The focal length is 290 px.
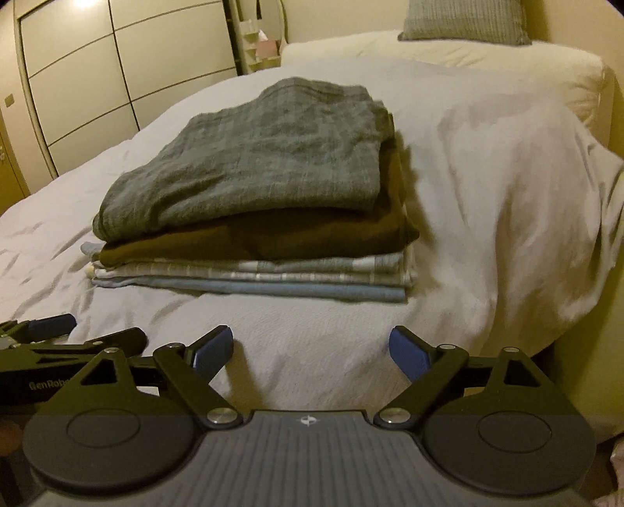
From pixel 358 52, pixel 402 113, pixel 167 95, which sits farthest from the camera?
pixel 167 95

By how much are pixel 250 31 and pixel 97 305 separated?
6.942ft

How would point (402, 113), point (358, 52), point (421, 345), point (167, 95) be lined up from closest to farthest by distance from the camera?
point (421, 345)
point (402, 113)
point (358, 52)
point (167, 95)

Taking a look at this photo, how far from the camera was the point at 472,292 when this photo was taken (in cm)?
19.1

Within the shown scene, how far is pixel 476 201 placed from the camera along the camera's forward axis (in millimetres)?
222

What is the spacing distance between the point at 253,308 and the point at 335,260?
2.37 inches

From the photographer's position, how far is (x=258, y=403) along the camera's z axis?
0.140 m

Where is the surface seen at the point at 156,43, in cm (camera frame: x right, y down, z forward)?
(-109.5, -156.5, 133.8)

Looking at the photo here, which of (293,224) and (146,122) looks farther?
(146,122)

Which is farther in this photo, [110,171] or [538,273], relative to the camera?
[110,171]

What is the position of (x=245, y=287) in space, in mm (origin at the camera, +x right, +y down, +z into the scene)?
(-46, 13, 193)

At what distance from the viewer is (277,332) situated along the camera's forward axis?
0.165m

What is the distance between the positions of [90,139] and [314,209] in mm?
2221

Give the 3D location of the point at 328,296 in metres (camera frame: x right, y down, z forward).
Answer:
(0.009, 0.018, 0.181)

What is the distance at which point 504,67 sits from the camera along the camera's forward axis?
44.1 centimetres

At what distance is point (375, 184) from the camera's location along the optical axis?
16.7 centimetres

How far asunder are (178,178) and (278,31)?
177.3 centimetres

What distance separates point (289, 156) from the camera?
0.209 meters

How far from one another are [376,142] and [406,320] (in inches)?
5.30

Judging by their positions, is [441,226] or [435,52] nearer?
[441,226]

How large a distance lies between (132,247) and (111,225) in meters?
0.031

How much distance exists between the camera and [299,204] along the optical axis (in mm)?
169

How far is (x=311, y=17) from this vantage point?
1.079 meters
